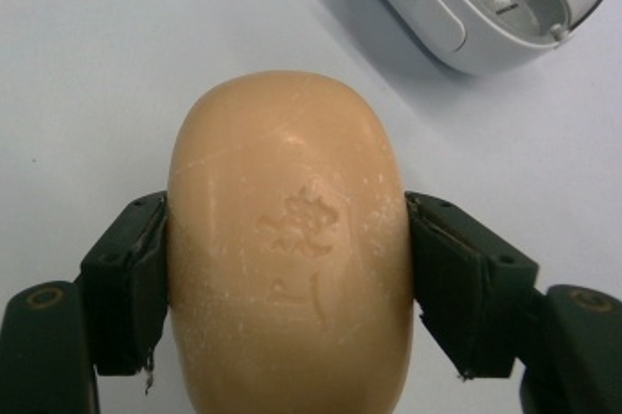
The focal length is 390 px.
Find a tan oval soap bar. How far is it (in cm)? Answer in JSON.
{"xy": [290, 265], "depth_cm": 7.3}
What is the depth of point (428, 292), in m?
0.082
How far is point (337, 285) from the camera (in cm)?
7.3
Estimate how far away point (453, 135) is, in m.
0.215
